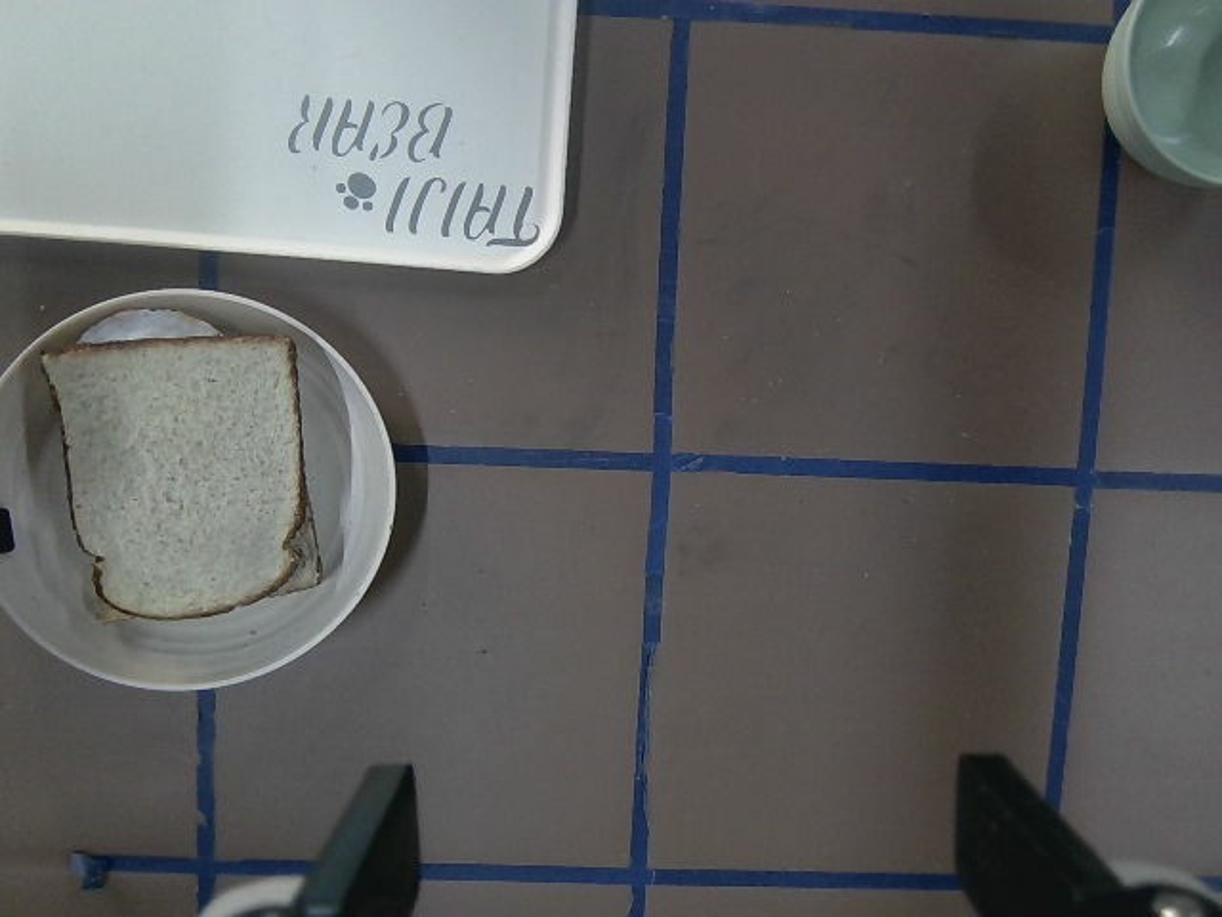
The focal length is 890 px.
- To pick up the bread, how wide is it across? Answer in inches.
= 4.6
